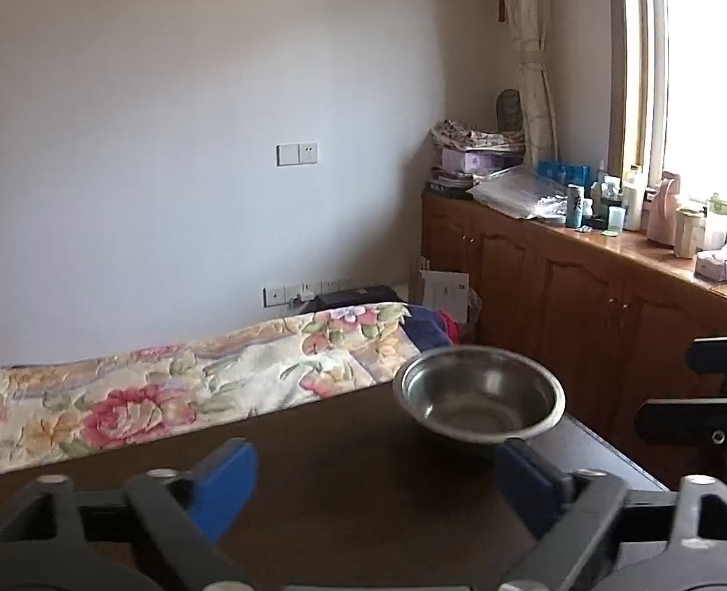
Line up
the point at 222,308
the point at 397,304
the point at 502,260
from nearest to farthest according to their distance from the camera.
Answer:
the point at 397,304 → the point at 502,260 → the point at 222,308

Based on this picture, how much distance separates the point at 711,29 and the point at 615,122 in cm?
55.1

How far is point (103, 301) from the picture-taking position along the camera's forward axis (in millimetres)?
1821

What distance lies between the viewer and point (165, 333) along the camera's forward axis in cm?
196.6

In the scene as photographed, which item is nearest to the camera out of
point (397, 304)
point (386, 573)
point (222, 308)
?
point (386, 573)

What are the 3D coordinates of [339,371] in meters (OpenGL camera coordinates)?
(-0.054, -0.174, -1.151)

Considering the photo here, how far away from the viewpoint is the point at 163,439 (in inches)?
14.15

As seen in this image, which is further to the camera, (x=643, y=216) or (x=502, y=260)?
(x=502, y=260)

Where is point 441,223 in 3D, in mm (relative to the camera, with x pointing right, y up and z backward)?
(332, 311, -2126)

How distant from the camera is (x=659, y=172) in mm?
1613

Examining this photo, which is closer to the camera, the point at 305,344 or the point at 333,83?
the point at 305,344

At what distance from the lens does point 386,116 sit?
2.053 m

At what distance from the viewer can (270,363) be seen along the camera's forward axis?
1.187m

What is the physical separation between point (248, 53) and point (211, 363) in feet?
4.077

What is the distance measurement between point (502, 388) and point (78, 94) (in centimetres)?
183.7

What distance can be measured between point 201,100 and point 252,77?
216 millimetres

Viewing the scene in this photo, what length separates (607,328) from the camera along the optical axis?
137.2 centimetres

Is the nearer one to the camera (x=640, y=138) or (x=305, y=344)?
(x=305, y=344)

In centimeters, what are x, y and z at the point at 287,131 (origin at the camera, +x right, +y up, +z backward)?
(-30.3, 65.3, -191.8)

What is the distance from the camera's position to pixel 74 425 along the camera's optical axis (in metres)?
0.918

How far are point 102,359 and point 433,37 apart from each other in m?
1.827

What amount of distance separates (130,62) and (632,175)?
1.866 metres

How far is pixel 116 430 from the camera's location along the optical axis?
916 mm
